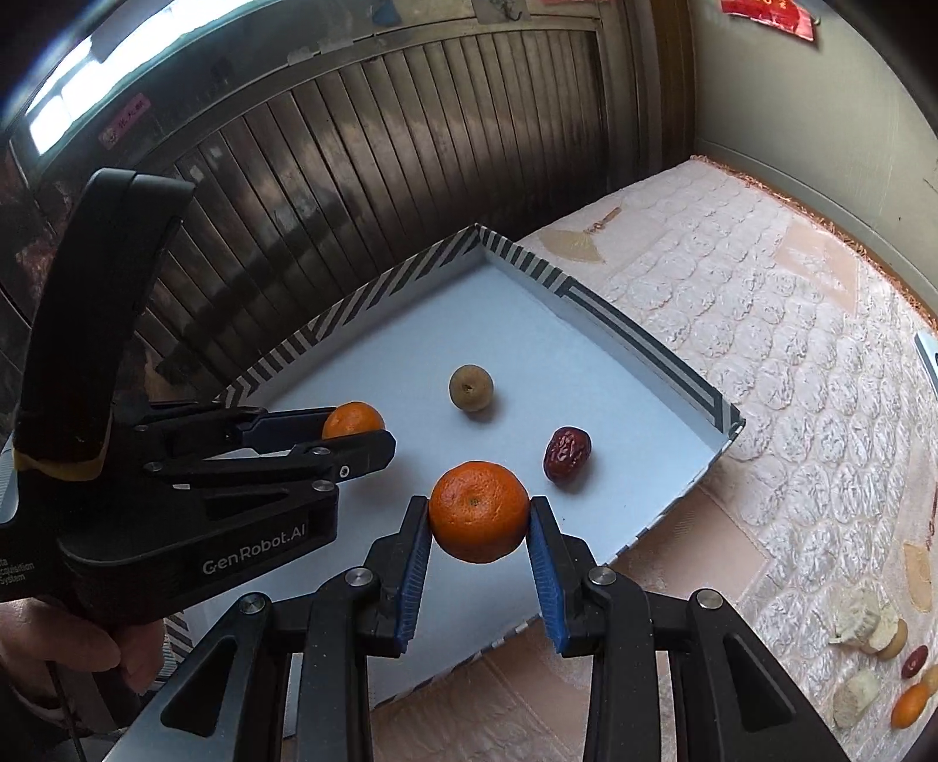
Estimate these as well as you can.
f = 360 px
If the small orange at (476, 501) and the dark red date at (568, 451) were lined up directly in front of the lens without changing how far each is from it, which would stay fully visible, the dark red date or the small orange at (476, 501)?

the small orange

Rebuilding this photo as paper cutout layers, should the small orange at (476, 501) be placed in front of the dark red date?

yes

